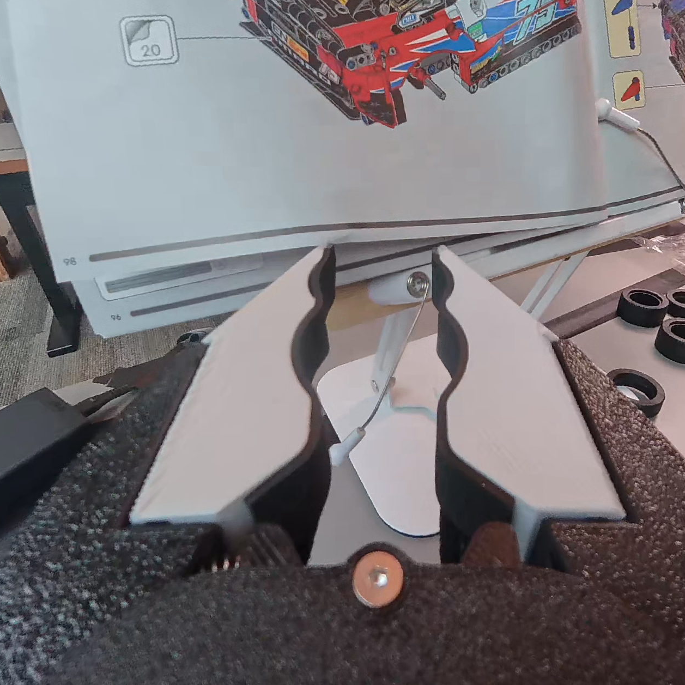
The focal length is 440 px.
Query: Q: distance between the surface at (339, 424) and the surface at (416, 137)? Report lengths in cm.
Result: 22.6 cm
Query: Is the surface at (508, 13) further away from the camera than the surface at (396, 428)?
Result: no
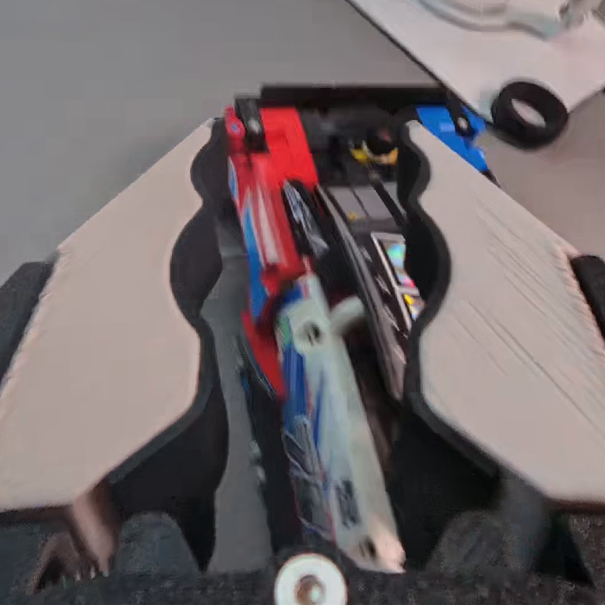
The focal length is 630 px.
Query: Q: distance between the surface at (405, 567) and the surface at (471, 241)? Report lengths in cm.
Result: 13.1 cm
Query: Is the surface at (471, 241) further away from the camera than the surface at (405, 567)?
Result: no
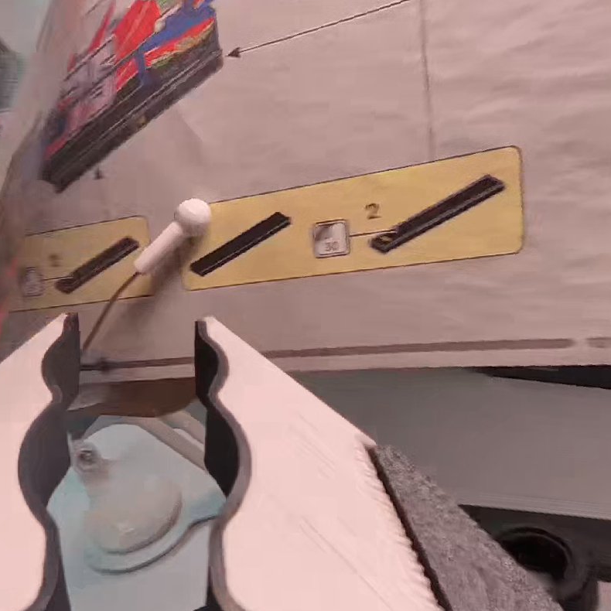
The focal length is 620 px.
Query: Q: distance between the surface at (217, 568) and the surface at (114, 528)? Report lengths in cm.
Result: 33.1 cm
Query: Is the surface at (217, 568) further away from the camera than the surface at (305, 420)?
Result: no
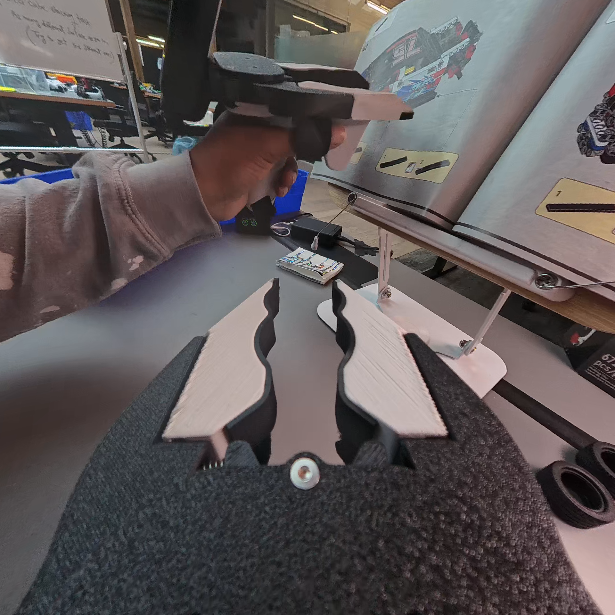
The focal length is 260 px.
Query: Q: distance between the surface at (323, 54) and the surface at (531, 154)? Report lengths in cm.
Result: 593.1 cm
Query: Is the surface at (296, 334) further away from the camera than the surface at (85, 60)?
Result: no
